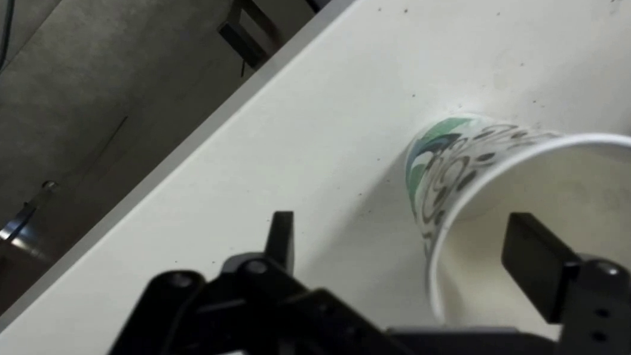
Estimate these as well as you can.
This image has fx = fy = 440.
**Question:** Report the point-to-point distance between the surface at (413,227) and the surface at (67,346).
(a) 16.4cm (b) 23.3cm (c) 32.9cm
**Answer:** (b) 23.3cm

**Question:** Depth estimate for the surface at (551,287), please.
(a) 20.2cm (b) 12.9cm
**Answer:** (b) 12.9cm

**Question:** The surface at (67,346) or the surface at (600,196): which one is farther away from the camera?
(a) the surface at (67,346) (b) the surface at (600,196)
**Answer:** (a) the surface at (67,346)

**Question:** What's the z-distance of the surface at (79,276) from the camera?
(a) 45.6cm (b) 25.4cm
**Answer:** (b) 25.4cm

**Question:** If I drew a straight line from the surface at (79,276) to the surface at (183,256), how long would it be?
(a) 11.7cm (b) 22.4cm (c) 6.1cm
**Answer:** (c) 6.1cm

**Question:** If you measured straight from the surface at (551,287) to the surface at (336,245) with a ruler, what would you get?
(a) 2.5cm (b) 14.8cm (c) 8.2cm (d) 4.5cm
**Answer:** (b) 14.8cm

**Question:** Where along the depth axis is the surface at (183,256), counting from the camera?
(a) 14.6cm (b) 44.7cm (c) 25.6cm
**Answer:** (c) 25.6cm

